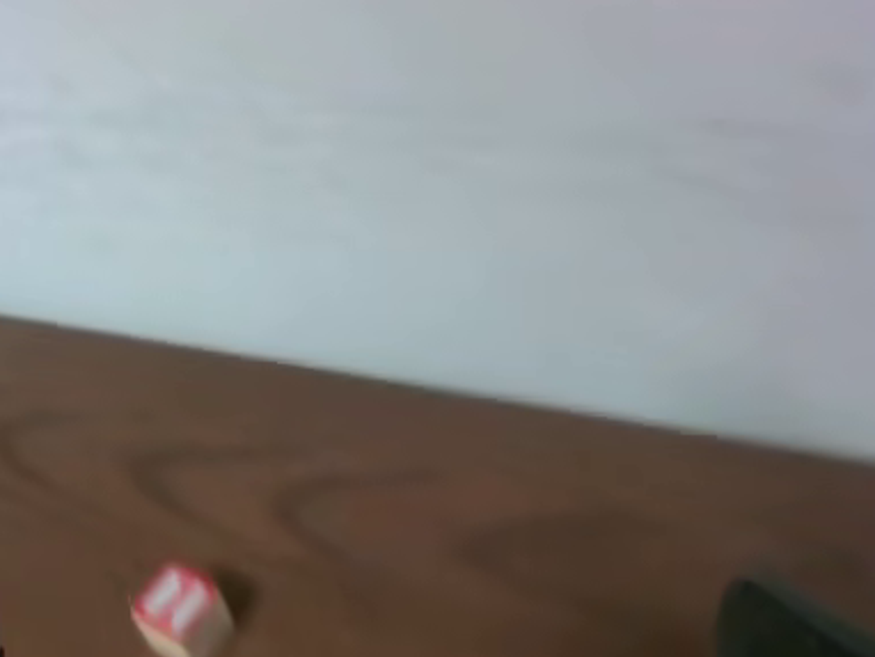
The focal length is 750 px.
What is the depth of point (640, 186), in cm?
36.0
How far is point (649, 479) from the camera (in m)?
0.386
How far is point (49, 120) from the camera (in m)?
0.481
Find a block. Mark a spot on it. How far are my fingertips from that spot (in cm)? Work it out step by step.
Where the fingertips would meet: pixel (342, 640), depth ≈ 9.5 cm
Block: pixel (179, 610), depth ≈ 33.3 cm
Ahead = object depth - fingertip depth = 33.3 - 9.5 = 23.8 cm
Right of the fingertips ≈ -7.3 cm
Down from the fingertips ≈ 7.4 cm
Straight-line distance = sqrt(ahead^2 + right^2 + down^2) = sqrt(23.8^2 + (-7.3)^2 + 7.4^2) = 26.0 cm
